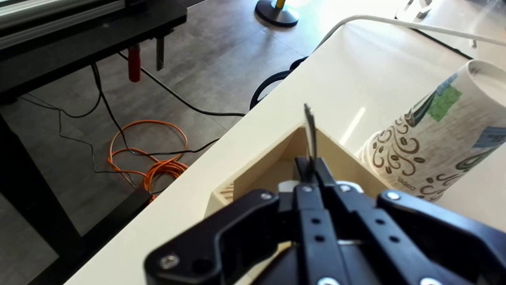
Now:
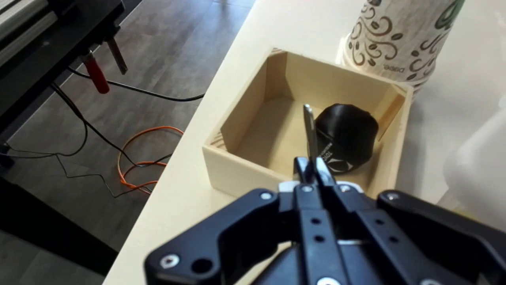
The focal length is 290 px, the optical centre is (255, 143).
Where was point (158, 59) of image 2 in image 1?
[191, 60]
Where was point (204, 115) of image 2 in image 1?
[220, 151]
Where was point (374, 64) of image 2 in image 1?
[390, 172]
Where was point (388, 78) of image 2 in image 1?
[398, 189]
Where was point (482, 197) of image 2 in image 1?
out of view
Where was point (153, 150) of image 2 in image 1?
[151, 141]
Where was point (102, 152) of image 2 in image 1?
[102, 124]
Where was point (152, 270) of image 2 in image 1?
on the gripper
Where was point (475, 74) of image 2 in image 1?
[474, 210]
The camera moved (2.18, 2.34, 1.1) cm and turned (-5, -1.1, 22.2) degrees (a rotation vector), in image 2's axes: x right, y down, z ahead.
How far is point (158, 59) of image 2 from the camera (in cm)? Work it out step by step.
Match in image 1: (191, 60)
Lens distortion: small
Corrected for the turn = (191, 60) rotated by (5, 1.1, -22.2) degrees = (163, 63)
Disparity in x = 163 - 158 = 5 px, too small to triangulate
Depth by eye ≈ 159.4 cm
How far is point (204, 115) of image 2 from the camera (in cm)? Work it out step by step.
Match in image 1: (220, 151)
Lens distortion: small
Corrected for the turn = (220, 151) rotated by (5, 1.1, -22.2) degrees = (226, 138)
Disparity in y = 138 - 115 = 23 px
Pixels from centre = 138 - 143 = -5 px
Depth = (focal length × move down - pixels from centre × move ahead) / disparity = (290 × 2.34 - (-5) × 1.1) / 23 = (678.6 - (-5.5)) / 23 = 684.1 / 23 = 29.7 cm
